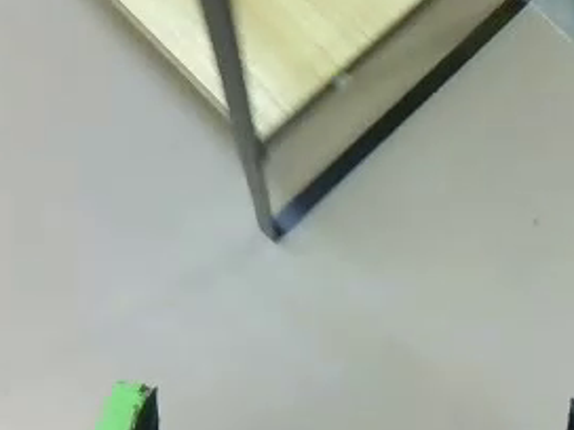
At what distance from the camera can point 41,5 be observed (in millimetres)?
424

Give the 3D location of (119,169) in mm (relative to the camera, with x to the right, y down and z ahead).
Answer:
(-90, -24, 403)

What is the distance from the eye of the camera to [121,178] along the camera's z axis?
40.2 centimetres

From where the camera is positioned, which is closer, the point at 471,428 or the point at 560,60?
the point at 471,428

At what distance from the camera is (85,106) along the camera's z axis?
41.1 centimetres

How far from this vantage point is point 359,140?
0.40 meters

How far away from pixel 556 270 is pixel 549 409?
74mm

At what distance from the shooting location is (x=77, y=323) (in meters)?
0.39

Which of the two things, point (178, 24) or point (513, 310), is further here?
point (513, 310)

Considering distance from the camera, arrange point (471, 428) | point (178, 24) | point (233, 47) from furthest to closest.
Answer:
1. point (471, 428)
2. point (178, 24)
3. point (233, 47)

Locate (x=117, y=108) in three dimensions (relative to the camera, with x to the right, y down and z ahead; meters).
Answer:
(-0.094, -0.058, 0.410)

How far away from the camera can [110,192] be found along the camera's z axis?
1.317ft

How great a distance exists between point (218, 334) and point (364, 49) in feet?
0.63

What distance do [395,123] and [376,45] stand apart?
6.10 inches

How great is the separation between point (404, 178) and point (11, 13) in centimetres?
24.8

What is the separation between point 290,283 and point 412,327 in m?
0.07

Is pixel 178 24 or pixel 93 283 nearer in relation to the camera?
pixel 178 24

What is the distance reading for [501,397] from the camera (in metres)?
0.38

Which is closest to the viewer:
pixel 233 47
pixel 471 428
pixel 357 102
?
pixel 233 47

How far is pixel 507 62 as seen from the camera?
16.17 inches

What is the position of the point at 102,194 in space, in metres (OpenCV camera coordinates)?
(-0.099, -0.010, 0.401)

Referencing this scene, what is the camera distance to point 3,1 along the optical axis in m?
0.42

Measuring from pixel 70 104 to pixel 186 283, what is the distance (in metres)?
0.12
